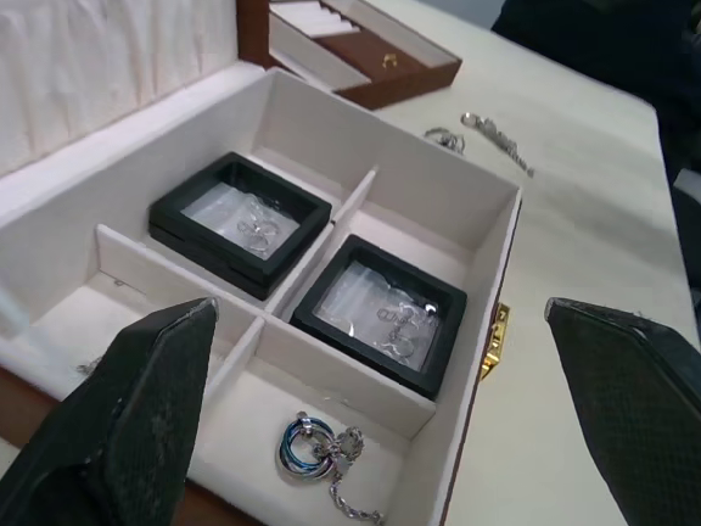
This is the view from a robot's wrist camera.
From where the picture was taken, point (258,329) is about 185 mm away.
Measured point to point, point (99,291) and point (169,27) are 128 mm apart.
Relative to the camera, point (296,505) sits at a depth of 168 mm.
Ranking point (169,27) and point (34,91) by depth, the farther comes out as point (169,27).
